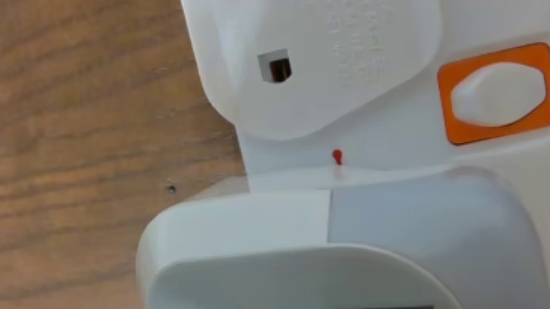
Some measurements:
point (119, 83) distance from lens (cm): 14.0
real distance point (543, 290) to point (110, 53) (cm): 12.0
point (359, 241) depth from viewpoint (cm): 6.8
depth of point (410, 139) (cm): 9.2
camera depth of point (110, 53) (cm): 13.9
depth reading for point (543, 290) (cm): 6.7
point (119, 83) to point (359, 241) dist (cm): 9.6
